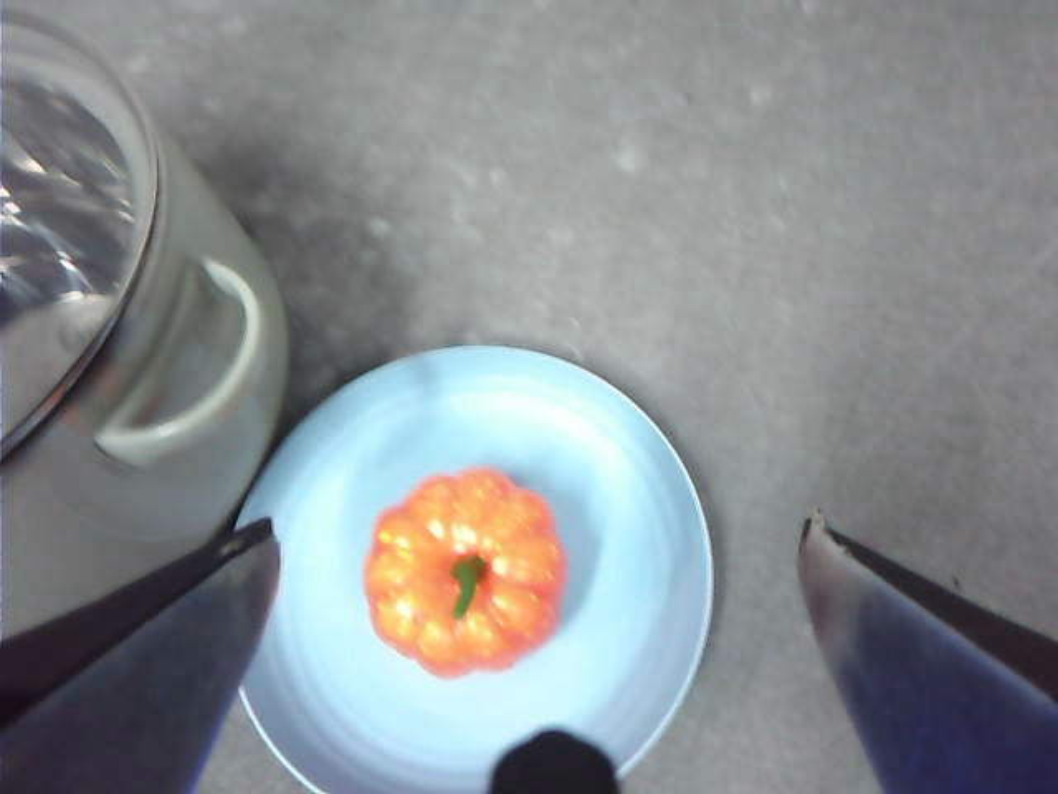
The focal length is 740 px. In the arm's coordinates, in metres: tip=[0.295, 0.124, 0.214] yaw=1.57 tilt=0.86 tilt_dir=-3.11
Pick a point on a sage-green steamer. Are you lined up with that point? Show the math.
Sage-green steamer: at (174, 412)
Spot straight below the gripper: (549, 683)
Error right in the picture ~ -0.128 m
Error up in the picture ~ 0.073 m
Picture right, in the arm's axes = (cos(yaw), sin(yaw)) = (cos(1.57), sin(1.57)) = (0.001, 1.000)
Picture up, in the arm's axes = (-sin(yaw), cos(yaw)) = (-1.000, 0.001)
Move = error right * picture right + error up * picture up = -0.128 * (0.001, 1.000) + 0.073 * (-1.000, 0.001) = (-0.073, -0.128) m
Target = tip + move = (0.295, 0.124) + (-0.073, -0.128) = (0.222, -0.004) m
Distance to move = sqrt((-0.073)**2 + (-0.128)**2) = 0.147 m
Lined up (within 0.02 m)? 0.147 >= 0.02, so no
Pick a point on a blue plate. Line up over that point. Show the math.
Blue plate: at (638, 480)
Spot straight below the gripper: (549, 683)
Error right in the picture ~ 0.040 m
Error up in the picture ~ 0.086 m
Picture right, in the arm's axes = (cos(yaw), sin(yaw)) = (cos(1.57), sin(1.57)) = (0.001, 1.000)
Picture up, in the arm's axes = (-sin(yaw), cos(yaw)) = (-1.000, 0.001)
Move = error right * picture right + error up * picture up = 0.040 * (0.001, 1.000) + 0.086 * (-1.000, 0.001) = (-0.086, 0.040) m
Target = tip + move = (0.295, 0.124) + (-0.086, 0.040) = (0.209, 0.164) m
Distance to move = sqrt((-0.086)**2 + 0.040**2) = 0.095 m
Lined up to begin with (within 0.02 m)? 0.095 >= 0.02, so no
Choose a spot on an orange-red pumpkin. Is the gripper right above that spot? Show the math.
Orange-red pumpkin: at (465, 568)
Spot straight below the gripper: (549, 683)
Error right in the picture ~ -0.031 m
Error up in the picture ~ 0.032 m
Picture right, in the arm's axes = (cos(yaw), sin(yaw)) = (cos(1.57), sin(1.57)) = (0.001, 1.000)
Picture up, in the arm's axes = (-sin(yaw), cos(yaw)) = (-1.000, 0.001)
Move = error right * picture right + error up * picture up = -0.031 * (0.001, 1.000) + 0.032 * (-1.000, 0.001) = (-0.032, -0.031) m
Target = tip + move = (0.295, 0.124) + (-0.032, -0.031) = (0.263, 0.093) m
Distance to move = sqrt((-0.032)**2 + (-0.031)**2) = 0.045 m
Lined up (within 0.02 m)? 0.045 >= 0.02, so no
